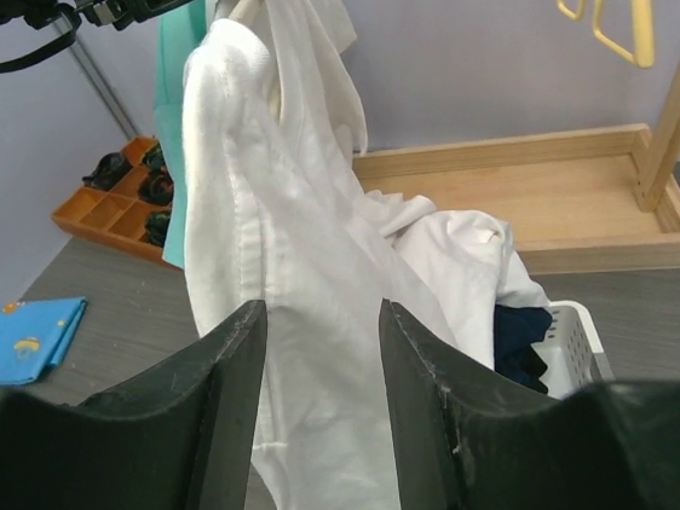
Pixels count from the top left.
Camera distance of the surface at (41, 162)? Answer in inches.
36.1 in.

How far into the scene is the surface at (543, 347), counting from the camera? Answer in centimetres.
56.7 cm.

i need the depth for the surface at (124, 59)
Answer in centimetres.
95.2 cm.

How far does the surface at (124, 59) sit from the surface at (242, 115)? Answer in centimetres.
96.3 cm.

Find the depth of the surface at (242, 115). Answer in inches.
6.1 in.

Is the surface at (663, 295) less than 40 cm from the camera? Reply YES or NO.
NO.

